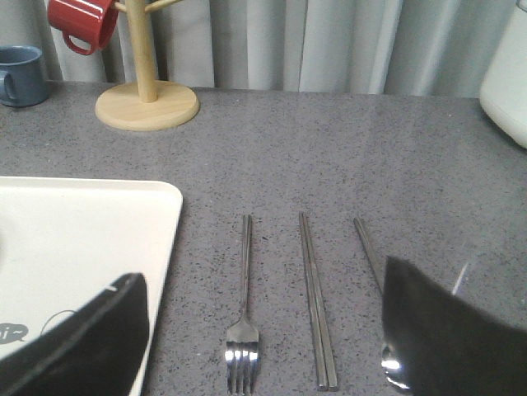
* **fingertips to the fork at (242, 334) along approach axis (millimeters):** 150
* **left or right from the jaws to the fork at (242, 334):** left
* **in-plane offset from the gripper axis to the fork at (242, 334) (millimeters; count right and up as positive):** (-18, -139)
